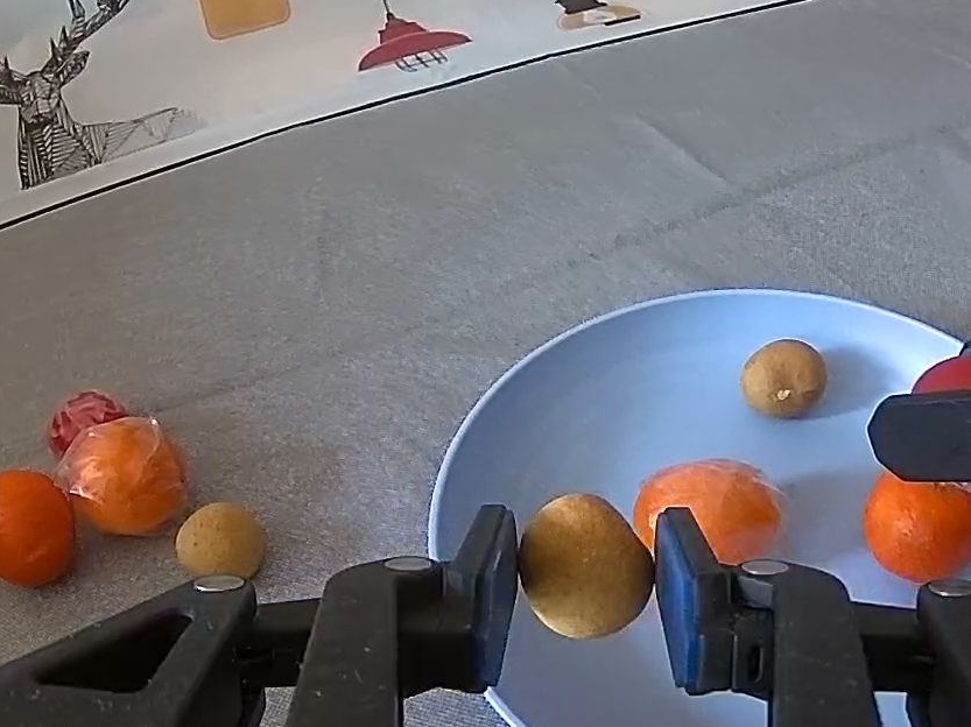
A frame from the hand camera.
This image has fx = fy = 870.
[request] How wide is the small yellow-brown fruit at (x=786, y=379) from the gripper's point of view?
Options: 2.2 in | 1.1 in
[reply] 1.1 in
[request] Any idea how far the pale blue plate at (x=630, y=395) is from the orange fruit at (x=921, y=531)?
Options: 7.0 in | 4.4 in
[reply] 4.4 in
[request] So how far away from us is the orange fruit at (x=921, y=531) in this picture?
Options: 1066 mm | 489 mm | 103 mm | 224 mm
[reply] 224 mm
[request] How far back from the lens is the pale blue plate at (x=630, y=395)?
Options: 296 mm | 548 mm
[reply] 296 mm
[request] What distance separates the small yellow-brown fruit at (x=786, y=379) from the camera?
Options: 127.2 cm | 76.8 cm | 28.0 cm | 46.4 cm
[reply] 28.0 cm
